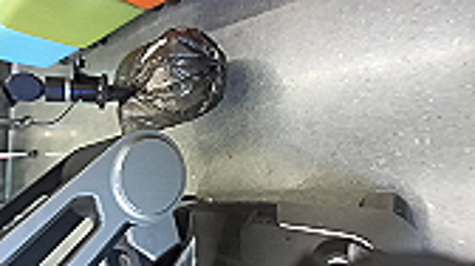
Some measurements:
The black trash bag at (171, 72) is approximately 10 inches in width.
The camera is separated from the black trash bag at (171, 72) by 25 inches.
